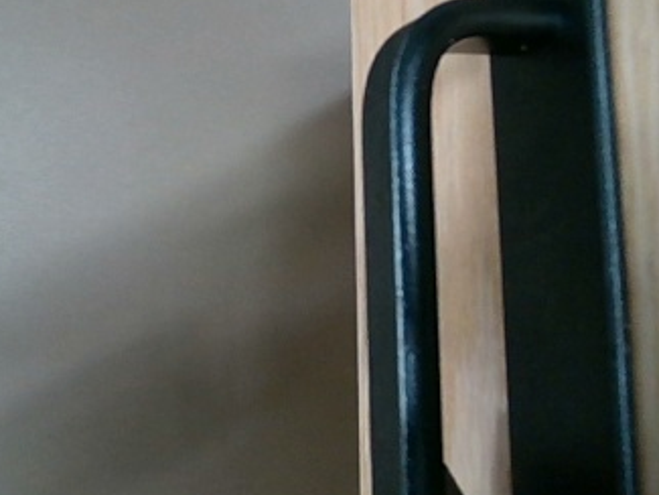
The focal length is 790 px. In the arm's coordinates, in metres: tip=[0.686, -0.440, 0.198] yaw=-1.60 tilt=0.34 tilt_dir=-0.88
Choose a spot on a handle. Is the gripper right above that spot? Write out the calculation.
Handle: pixel (406, 351)
Where the gripper would land: (77, 320)
Offset right in the picture ~ 0.024 m
Offset up in the picture ~ 0.025 m (as if seen from straight overhead; perspective puts the point's pixel below the landing spot)
Picture right, in the arm's axes = (cos(yaw), sin(yaw)) = (cos(-1.60), sin(-1.60)) = (-0.029, -1.000)
Picture up, in the arm's axes = (-sin(yaw), cos(yaw)) = (1.000, -0.029)
Move = offset right * picture right + offset up * picture up = 0.024 * (-0.029, -1.000) + 0.025 * (1.000, -0.029) = (0.024, -0.025) m
New position = tip + move = (0.686, -0.440) + (0.024, -0.025) = (0.710, -0.465) m
Length of the move = sqrt(0.024**2 + (-0.025)**2) = 0.035 m
Lined up (within 0.02 m)? 0.035 >= 0.02, so no
